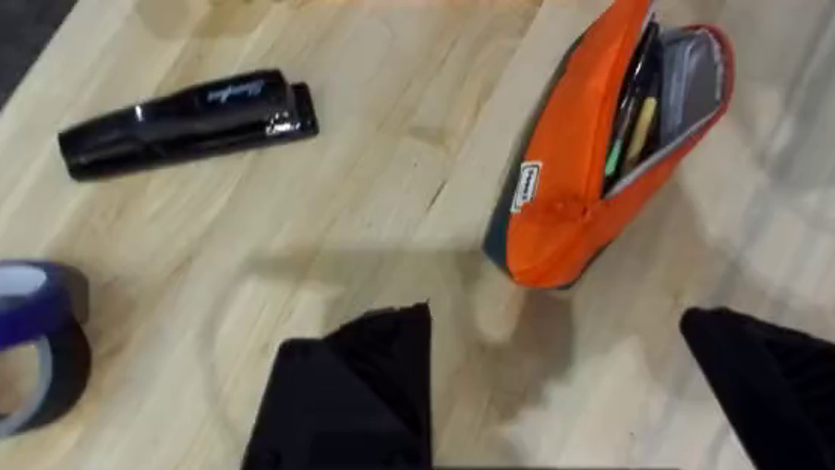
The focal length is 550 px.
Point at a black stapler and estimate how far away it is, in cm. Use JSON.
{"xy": [187, 123], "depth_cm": 37.4}
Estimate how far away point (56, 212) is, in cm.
40.8
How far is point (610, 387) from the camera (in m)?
0.432
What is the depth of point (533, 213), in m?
0.378
